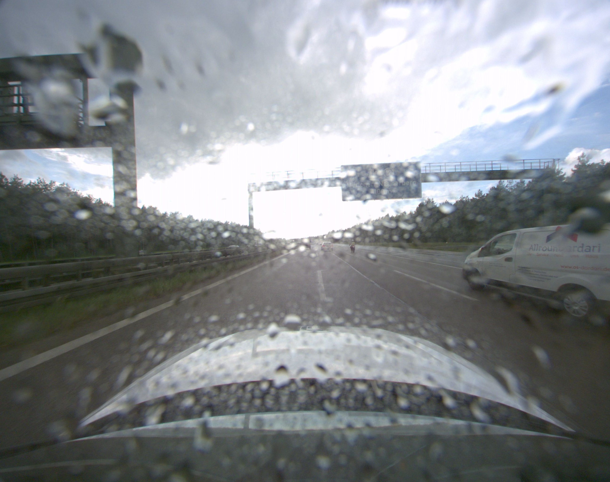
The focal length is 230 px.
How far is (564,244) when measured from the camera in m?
4.47

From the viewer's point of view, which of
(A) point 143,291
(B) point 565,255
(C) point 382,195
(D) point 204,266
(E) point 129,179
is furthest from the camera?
(C) point 382,195

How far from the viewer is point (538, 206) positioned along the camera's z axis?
31240 millimetres

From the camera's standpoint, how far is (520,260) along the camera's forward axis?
5.42 metres

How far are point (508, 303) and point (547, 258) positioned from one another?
1.33 metres

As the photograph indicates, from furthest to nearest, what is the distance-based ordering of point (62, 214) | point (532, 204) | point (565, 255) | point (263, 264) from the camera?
point (62, 214), point (532, 204), point (263, 264), point (565, 255)

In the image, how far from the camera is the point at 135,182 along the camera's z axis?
27.1ft

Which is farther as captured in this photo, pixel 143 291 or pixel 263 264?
pixel 263 264

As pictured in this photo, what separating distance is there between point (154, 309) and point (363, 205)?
19.9 m

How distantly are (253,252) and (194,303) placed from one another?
16.7 meters

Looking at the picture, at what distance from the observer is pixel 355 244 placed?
98.6 feet

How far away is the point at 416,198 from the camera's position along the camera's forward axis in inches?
877

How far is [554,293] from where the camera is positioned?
15.0 feet

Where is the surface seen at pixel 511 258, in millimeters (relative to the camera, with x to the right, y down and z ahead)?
(5018, 454, 5654)

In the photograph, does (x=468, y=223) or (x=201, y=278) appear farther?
(x=468, y=223)

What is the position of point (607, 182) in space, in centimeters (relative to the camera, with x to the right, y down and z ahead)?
(3495, -660, 2679)

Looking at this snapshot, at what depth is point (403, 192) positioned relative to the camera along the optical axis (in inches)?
873

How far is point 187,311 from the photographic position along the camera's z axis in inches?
213

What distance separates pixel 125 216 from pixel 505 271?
1161 cm

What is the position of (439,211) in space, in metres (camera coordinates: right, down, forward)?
(12.36, -2.65, 21.63)

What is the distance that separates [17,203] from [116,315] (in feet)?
183

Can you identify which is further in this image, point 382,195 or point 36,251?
point 36,251

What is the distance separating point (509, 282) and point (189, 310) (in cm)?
789
